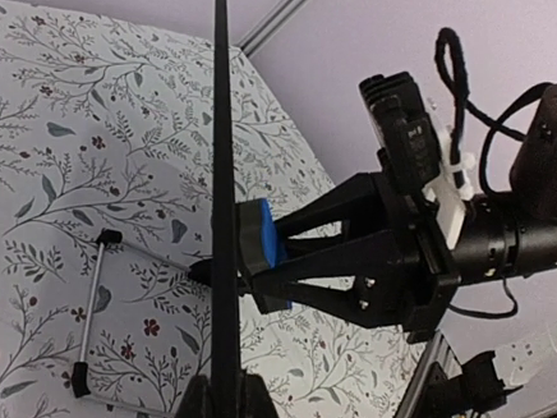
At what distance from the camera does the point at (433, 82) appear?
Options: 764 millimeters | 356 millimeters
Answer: 764 millimeters
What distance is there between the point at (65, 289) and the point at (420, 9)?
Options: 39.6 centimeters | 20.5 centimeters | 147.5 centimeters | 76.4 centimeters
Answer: 76.4 centimeters
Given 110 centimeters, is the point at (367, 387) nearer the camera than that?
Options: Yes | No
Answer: Yes
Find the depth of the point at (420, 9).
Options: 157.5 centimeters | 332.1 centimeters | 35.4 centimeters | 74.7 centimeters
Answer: 74.7 centimeters
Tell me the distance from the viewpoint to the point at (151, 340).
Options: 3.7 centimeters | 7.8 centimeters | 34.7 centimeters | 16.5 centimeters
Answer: 34.7 centimeters
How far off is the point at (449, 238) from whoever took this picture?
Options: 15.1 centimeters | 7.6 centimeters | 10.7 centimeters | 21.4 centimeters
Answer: 21.4 centimeters
